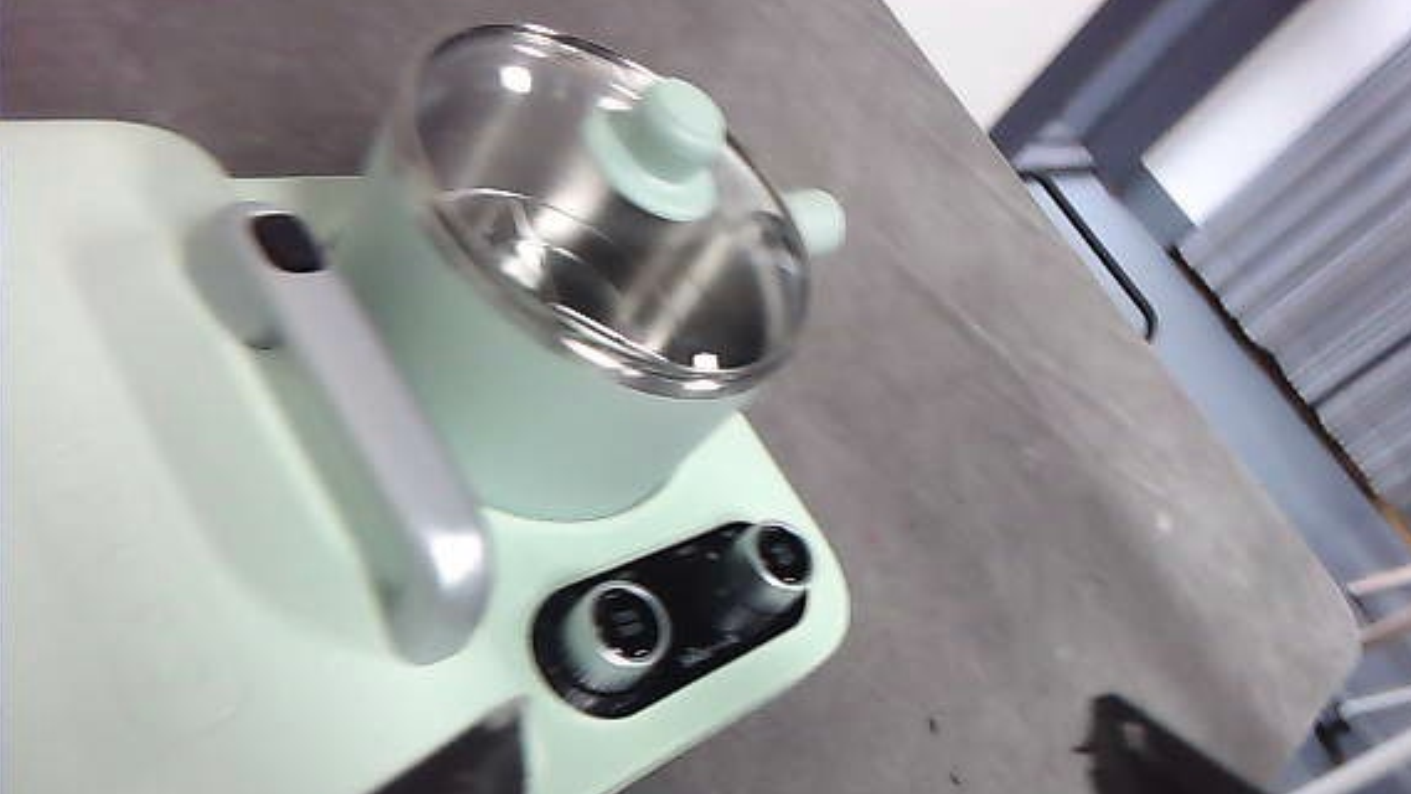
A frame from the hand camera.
How far back from the lens is the lid? Use a full sentence. -> Looking through the camera, the lid is about 36.9 cm away.
How long is the lid in actual size? Use a full sentence. -> At its longest, the lid measures roughly 15.1 cm.
